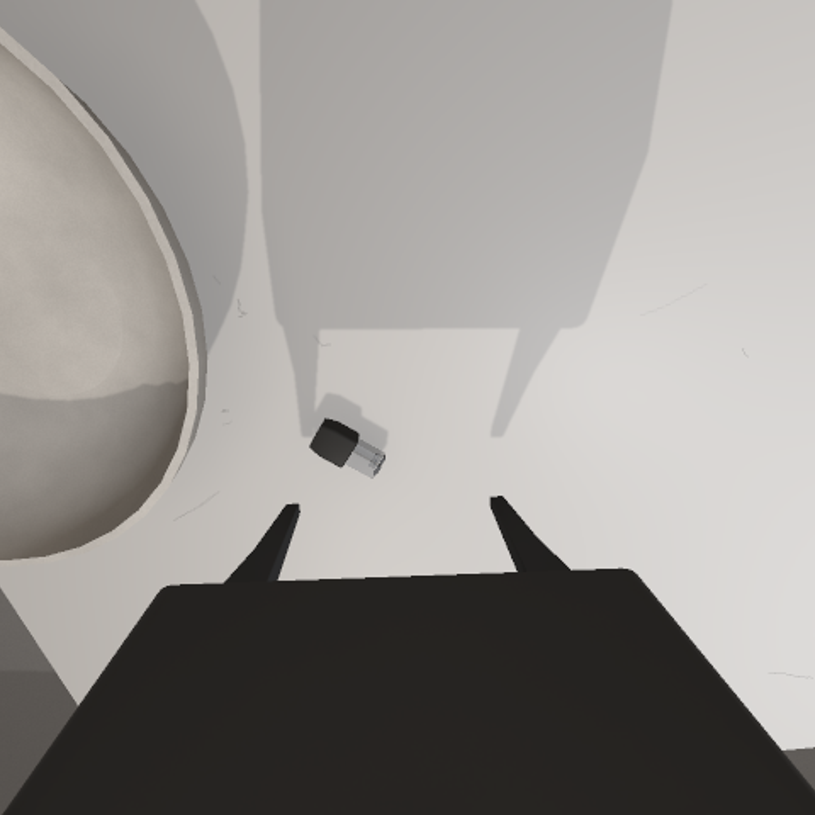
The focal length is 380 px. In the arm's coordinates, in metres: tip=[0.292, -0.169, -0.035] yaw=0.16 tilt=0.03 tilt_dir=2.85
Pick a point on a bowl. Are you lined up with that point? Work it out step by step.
Bowl: at (2, 303)
Spot straight below the gripper: (395, 477)
Error right in the picture ≈ -0.160 m
Error up in the picture ≈ 0.089 m
Picture right, in the arm's axes = (cos(yaw), sin(yaw)) = (cos(0.16), sin(0.16)) = (0.987, 0.159)
Picture up, in the arm's axes = (-sin(yaw), cos(yaw)) = (-0.159, 0.987)
Move = error right × picture right + error up × picture up = -0.160 × (0.987, 0.159) + 0.089 × (-0.159, 0.987) = (-0.172, 0.062) m
New position = tip + move = (0.292, -0.169) + (-0.172, 0.062) = (0.120, -0.107) m
Distance to move = √((-0.172)² + 0.062²) = 0.183 m
Lined up (within 0.02 m)? 0.183 ≥ 0.02, so no
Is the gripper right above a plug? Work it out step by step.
Plug: at (347, 449)
Spot straight below the gripper: (395, 477)
Error right in the picture ≈ -0.021 m
Error up in the picture ≈ 0.022 m
Picture right, in the arm's axes = (cos(yaw), sin(yaw)) = (cos(0.16), sin(0.16)) = (0.987, 0.159)
Picture up, in the arm's axes = (-sin(yaw), cos(yaw)) = (-0.159, 0.987)
Move = error right × picture right + error up × picture up = -0.021 × (0.987, 0.159) + 0.022 × (-0.159, 0.987) = (-0.024, 0.018) m
New position = tip + move = (0.292, -0.169) + (-0.024, 0.018) = (0.268, -0.151) m
Distance to move = √((-0.024)² + 0.018²) = 0.030 m
Lined up (within 0.02 m)? 0.030 ≥ 0.02, so no
